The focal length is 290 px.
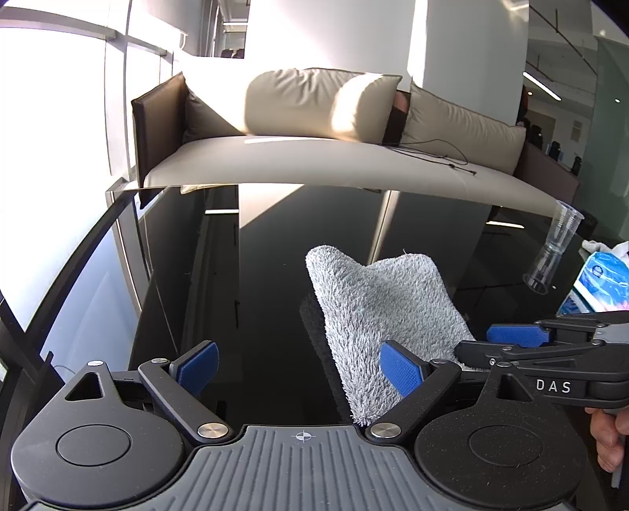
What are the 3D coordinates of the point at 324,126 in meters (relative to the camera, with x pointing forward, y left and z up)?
(1.154, -0.100, 0.646)

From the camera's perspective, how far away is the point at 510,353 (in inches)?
5.90

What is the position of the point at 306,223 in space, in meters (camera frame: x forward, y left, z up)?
(0.374, -0.007, 0.068)

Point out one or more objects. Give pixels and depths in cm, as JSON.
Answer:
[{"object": "grey towel", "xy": [377, 307], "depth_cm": 21.1}, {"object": "glossy black table", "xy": [267, 275], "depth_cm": 27.8}, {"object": "beige sofa", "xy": [315, 165], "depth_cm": 81.3}]

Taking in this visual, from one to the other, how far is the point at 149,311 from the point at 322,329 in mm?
146

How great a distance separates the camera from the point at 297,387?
0.597ft

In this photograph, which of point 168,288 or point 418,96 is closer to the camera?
point 168,288

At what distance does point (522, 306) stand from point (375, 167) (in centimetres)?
69.8

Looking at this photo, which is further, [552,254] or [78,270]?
[552,254]

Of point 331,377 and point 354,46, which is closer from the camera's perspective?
point 331,377

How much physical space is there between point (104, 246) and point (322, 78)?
1180 millimetres

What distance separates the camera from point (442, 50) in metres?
1.21

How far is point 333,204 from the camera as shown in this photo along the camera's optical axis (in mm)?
433

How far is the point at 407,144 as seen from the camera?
1340 mm

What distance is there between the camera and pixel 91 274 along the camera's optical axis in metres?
0.25

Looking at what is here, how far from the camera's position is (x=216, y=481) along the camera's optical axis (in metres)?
0.04

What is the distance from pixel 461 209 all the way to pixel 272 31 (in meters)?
1.34

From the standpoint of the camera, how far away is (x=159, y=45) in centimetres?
214.8
